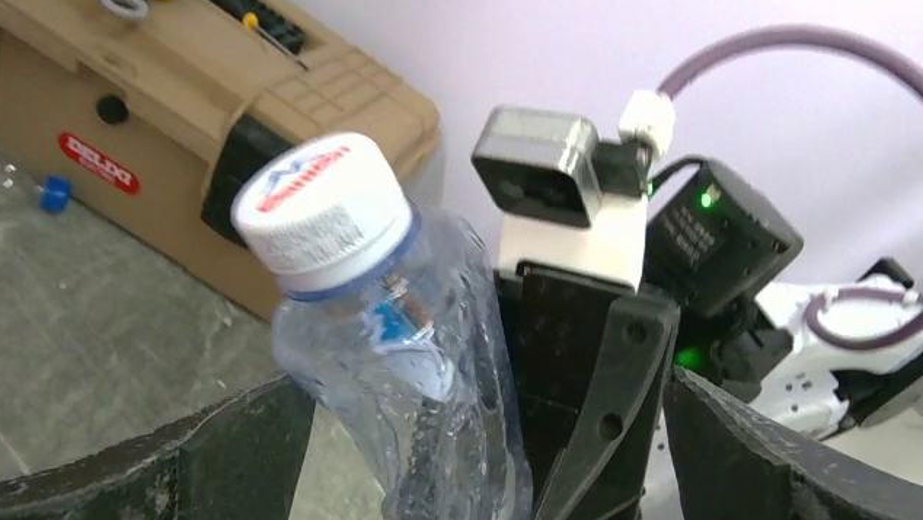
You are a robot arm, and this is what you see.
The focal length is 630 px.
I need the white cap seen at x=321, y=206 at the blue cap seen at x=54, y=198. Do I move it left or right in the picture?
Left

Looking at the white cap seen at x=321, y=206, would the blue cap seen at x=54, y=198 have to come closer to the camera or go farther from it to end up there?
Closer

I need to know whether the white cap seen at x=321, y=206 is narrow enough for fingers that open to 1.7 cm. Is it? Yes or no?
No

